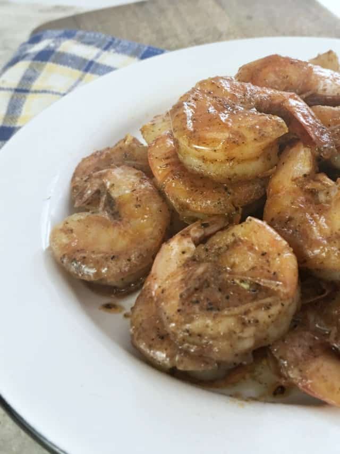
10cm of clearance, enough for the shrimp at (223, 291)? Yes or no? yes
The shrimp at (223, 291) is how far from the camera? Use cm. It's 24.4cm away.
